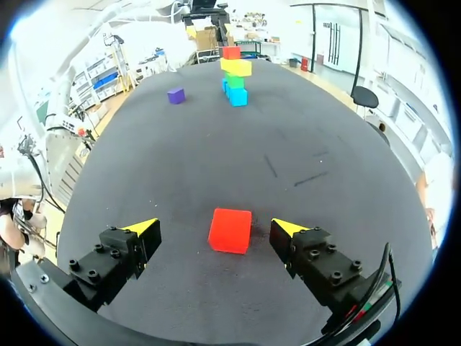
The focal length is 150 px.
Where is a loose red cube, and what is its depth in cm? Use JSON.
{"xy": [230, 231], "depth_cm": 10.6}
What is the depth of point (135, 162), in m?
0.212
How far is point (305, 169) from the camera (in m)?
0.174
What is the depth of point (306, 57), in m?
3.303
